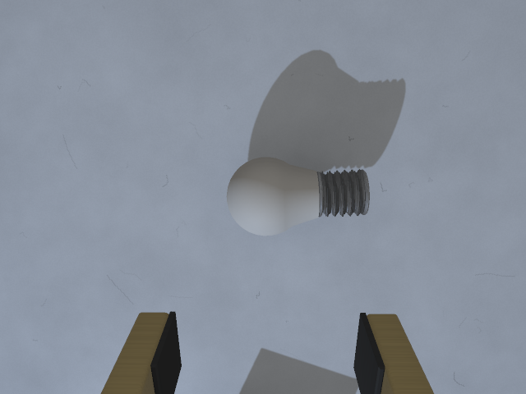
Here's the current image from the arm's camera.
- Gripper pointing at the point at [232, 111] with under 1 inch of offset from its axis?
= No
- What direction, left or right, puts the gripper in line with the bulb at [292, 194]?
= right
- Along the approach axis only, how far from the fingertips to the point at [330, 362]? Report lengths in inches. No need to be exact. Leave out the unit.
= 4
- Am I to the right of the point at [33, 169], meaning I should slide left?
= Yes
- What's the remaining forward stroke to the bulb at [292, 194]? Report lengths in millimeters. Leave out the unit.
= 84
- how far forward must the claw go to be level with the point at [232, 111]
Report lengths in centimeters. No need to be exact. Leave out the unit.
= 13
